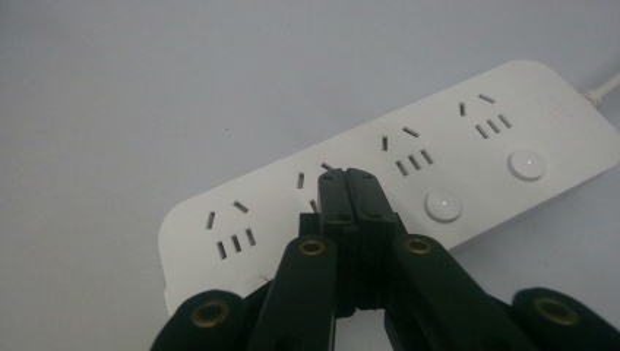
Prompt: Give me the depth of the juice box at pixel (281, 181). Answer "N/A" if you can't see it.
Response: N/A

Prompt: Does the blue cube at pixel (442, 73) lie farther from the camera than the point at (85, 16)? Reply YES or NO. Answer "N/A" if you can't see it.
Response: N/A

Prompt: Point to the white power strip. Answer "N/A" if you can't see it.
Response: (468, 138)

